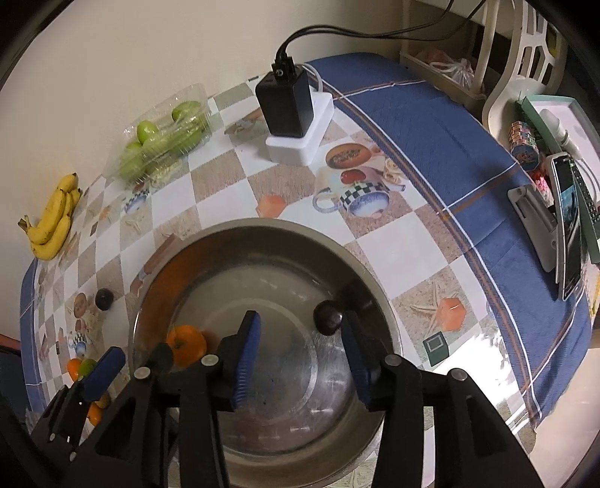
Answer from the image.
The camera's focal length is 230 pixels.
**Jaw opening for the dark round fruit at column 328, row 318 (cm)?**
About 2.3 cm across.

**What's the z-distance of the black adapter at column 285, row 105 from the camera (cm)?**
The camera is 17.4 cm from the black adapter at column 285, row 105.

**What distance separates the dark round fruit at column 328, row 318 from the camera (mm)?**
It's about 163 mm away.

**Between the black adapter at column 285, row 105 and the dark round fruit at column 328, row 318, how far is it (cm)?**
It comes to 18.4 cm.

